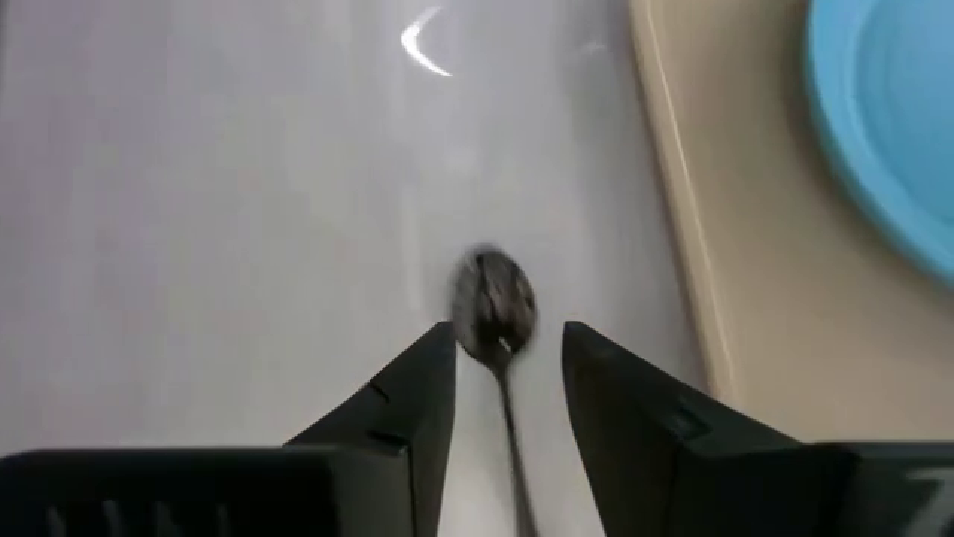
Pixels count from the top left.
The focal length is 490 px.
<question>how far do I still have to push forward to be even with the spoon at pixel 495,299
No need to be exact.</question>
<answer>12 cm.</answer>
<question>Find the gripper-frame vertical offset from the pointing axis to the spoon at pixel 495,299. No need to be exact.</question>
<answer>4 cm down.</answer>
